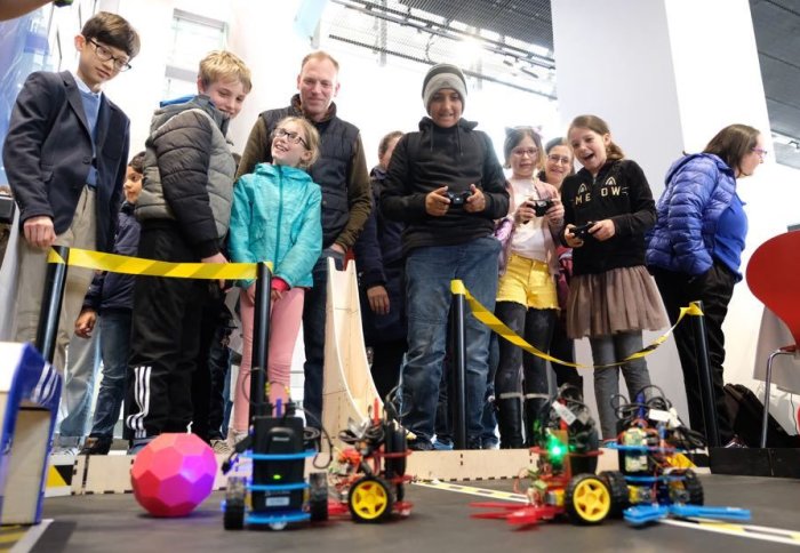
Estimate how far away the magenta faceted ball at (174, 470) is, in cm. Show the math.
Edges: (130, 472), (217, 472)
True size ≈ 17.3 cm
Size in pixels = 217 − 130 = 87 px
Focal length ≈ 610 px
Distance = focal length × true size / size in pixels = 610 × 17.3 / 87 = 121.3 cm
